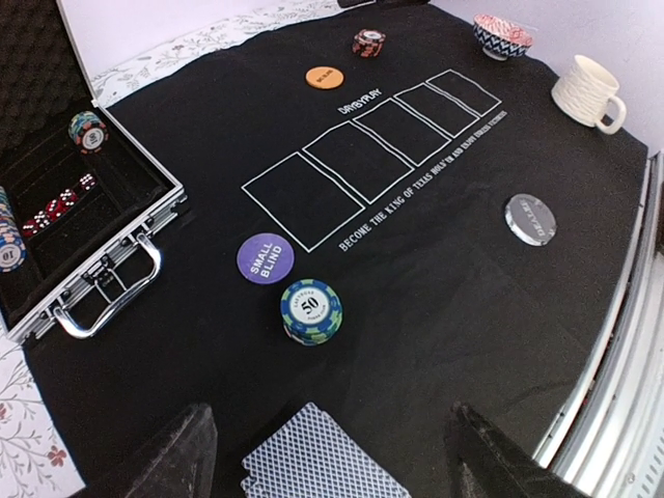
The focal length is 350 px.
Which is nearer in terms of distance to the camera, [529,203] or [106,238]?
[106,238]

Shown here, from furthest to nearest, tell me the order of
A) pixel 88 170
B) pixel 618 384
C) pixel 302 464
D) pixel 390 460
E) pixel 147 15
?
pixel 147 15 > pixel 88 170 > pixel 618 384 > pixel 390 460 > pixel 302 464

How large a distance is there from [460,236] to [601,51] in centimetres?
54.8

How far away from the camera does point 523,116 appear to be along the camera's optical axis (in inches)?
17.04

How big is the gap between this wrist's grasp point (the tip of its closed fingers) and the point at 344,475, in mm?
131

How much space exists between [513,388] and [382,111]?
328 millimetres

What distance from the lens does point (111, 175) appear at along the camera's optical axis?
31.1cm

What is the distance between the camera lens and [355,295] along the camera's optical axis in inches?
10.90

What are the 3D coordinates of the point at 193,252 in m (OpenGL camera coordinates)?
(-0.115, -0.007, -0.285)

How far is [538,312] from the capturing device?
27.7 centimetres

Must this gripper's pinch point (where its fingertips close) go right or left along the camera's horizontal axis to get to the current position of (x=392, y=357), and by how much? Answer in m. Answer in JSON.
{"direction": "right", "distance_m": 0.047}

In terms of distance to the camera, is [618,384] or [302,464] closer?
[302,464]

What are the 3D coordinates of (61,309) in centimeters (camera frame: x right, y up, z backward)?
(-21.3, -5.2, -22.3)

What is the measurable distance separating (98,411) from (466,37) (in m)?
0.762

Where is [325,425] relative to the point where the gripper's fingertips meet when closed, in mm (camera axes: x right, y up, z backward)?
(-3, -62, -109)

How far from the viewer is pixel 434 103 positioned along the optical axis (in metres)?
0.421

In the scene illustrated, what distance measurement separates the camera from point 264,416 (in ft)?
0.732

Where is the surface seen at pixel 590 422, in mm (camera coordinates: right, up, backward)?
(233, -159, -228)

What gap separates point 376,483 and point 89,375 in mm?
225

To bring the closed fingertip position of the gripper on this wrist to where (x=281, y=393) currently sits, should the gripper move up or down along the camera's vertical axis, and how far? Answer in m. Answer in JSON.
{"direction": "down", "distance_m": 0.053}

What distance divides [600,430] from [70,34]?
25.41 inches

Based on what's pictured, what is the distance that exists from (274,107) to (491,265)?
29.2 cm

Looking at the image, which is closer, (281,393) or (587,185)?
(281,393)

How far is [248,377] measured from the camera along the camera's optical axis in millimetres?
237

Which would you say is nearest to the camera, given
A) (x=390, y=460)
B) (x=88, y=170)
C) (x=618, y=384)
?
(x=390, y=460)

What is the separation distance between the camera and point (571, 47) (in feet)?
1.650

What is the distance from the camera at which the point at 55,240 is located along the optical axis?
271mm
